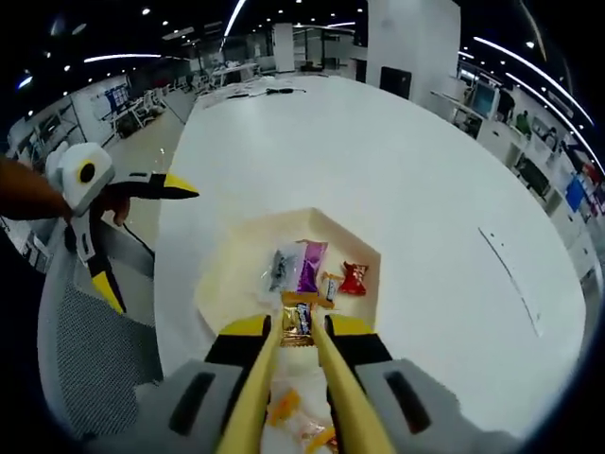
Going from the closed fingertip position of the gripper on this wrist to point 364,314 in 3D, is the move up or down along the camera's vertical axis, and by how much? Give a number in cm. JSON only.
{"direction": "down", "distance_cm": 3.9}

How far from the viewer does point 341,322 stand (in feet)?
0.297

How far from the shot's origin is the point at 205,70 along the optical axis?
3.883 metres

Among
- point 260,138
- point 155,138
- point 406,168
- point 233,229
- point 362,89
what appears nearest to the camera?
point 233,229

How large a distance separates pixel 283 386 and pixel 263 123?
654 mm

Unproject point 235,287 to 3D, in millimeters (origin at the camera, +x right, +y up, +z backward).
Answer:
(-80, -72, -234)

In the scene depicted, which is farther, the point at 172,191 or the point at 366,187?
the point at 366,187

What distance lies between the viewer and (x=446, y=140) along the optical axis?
52.2cm

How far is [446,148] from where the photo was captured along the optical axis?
483mm

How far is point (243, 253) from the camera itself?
26.0 centimetres

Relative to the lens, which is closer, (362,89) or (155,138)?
(362,89)

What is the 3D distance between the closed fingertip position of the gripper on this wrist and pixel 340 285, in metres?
0.102

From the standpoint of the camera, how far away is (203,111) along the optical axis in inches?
30.87

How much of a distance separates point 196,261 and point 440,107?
2946 mm

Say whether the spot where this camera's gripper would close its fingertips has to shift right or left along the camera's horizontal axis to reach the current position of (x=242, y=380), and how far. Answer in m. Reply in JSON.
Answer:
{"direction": "left", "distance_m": 0.031}

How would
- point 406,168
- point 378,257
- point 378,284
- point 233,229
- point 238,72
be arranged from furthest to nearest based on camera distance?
point 238,72 > point 406,168 > point 233,229 > point 378,257 > point 378,284

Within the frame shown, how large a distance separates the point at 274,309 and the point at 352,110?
728 mm

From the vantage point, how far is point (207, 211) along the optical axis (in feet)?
1.068

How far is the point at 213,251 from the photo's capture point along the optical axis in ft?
0.899

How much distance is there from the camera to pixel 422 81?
5.410 feet

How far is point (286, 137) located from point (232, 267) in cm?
38.1

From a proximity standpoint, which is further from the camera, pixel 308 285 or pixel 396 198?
pixel 396 198

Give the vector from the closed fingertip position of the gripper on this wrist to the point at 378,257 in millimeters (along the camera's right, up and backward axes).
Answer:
(81, 22, -93)

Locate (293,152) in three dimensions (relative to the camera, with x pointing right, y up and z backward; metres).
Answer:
(-0.014, 0.175, -0.433)

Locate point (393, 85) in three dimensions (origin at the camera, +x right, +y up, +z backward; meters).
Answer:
(1.201, 1.838, -1.844)

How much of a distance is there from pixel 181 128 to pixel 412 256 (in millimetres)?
4177

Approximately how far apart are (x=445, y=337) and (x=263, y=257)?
0.269 m
